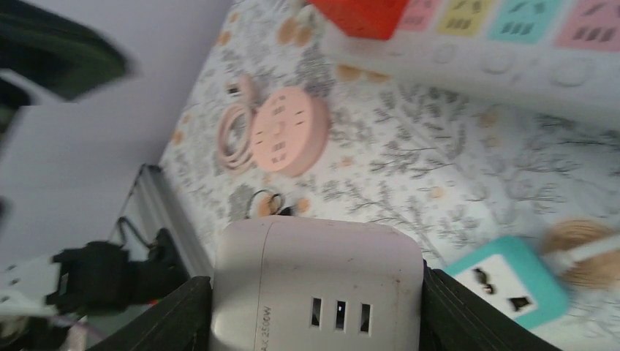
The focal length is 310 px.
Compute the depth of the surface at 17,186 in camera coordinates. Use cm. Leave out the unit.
56.8
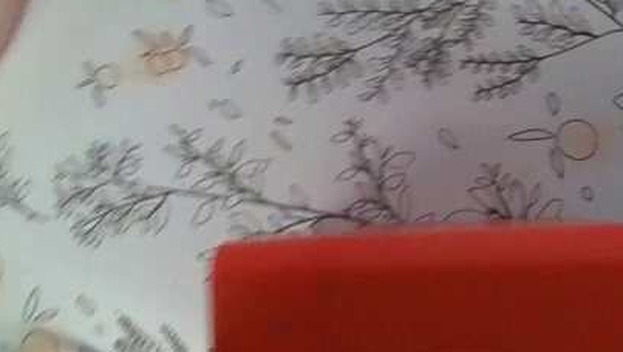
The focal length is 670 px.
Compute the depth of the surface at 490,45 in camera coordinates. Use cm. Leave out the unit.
14.2
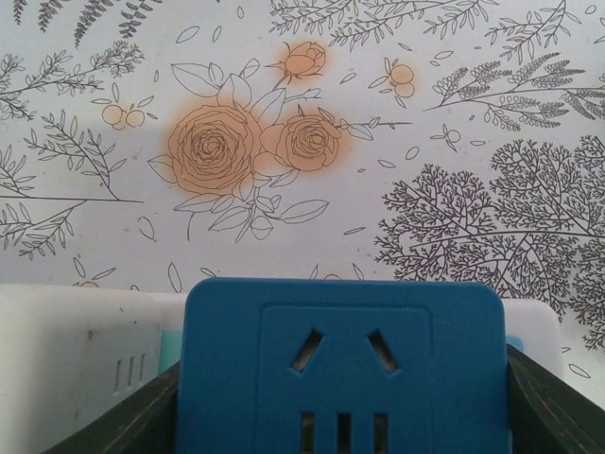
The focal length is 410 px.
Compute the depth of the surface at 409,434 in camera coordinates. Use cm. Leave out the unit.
6.6
